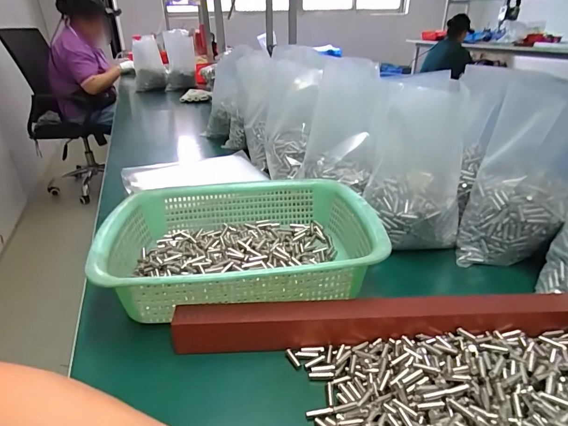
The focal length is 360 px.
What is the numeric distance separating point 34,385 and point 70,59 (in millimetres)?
2309

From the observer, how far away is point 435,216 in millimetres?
456

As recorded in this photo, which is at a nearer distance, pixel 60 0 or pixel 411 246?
pixel 411 246

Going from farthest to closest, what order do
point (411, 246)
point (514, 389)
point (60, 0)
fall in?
point (60, 0) → point (411, 246) → point (514, 389)

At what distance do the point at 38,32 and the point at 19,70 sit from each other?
518mm

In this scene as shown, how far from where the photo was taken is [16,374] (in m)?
0.27

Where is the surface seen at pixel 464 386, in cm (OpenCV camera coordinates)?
(14.1, 13.6, 28.4)

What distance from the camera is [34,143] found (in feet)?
7.50

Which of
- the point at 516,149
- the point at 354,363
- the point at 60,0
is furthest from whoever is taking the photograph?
the point at 60,0

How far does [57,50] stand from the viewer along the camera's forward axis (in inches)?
79.67

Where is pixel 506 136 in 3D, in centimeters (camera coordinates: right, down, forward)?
(27.5, -9.5, 44.9)

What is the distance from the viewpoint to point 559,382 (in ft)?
0.91

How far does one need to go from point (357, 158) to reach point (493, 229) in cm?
22.3

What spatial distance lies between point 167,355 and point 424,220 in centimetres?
32.9

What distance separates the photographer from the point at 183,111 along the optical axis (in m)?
1.45

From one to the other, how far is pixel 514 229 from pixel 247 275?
0.33m

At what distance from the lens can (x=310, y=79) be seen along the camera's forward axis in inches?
26.53

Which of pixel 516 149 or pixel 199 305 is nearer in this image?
pixel 199 305

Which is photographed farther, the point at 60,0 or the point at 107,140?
the point at 107,140

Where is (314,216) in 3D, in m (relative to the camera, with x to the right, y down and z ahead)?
(0.046, 0.005, 0.538)

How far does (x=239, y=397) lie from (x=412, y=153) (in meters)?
0.42

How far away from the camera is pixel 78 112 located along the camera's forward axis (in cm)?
223.3

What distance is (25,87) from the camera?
194.5 centimetres
